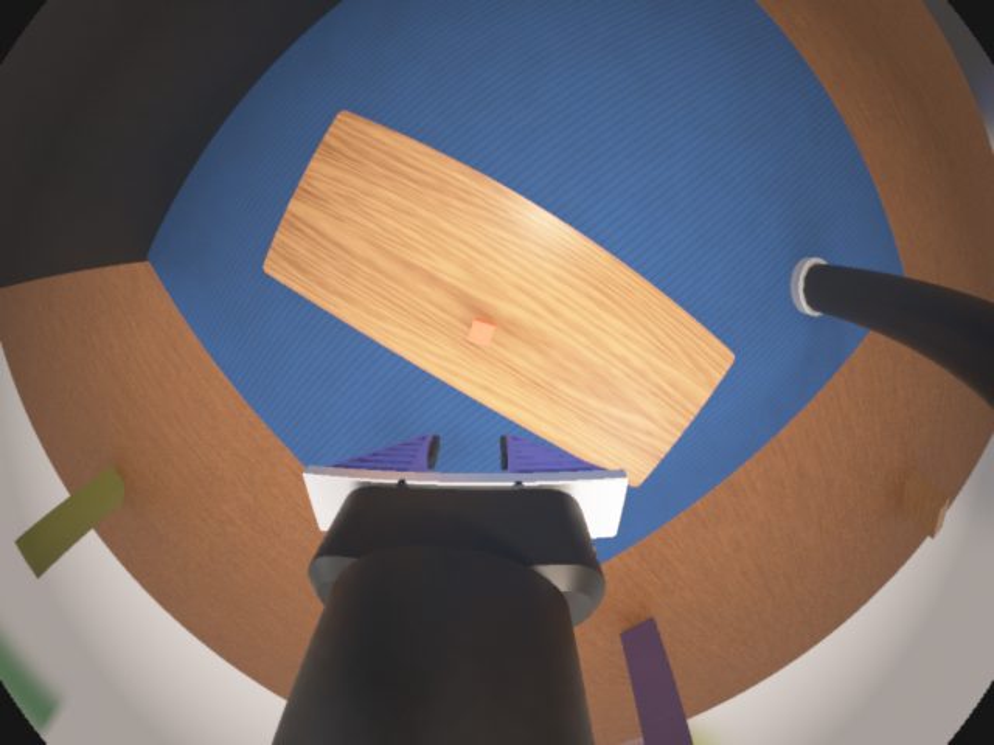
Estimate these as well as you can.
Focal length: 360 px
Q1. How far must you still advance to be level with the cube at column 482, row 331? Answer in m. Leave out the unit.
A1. 0.29

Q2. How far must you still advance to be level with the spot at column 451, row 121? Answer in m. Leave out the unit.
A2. 0.32

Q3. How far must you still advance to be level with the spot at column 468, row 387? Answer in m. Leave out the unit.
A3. 0.31

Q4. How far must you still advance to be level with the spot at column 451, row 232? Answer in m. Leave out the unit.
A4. 0.31

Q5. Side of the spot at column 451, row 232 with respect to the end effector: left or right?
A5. left

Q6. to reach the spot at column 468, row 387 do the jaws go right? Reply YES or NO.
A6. NO

